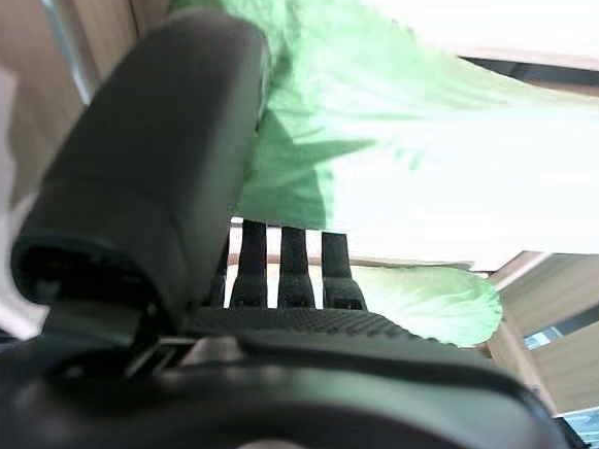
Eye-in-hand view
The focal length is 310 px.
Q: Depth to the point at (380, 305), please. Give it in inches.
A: Approx. 11.3 inches
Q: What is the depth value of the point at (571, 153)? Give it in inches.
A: Approx. 5.6 inches
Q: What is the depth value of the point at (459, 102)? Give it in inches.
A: Approx. 5.5 inches
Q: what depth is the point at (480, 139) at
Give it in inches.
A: Approx. 5.5 inches
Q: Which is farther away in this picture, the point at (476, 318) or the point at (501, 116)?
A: The point at (476, 318)
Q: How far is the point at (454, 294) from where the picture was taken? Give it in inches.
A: Approx. 11.5 inches
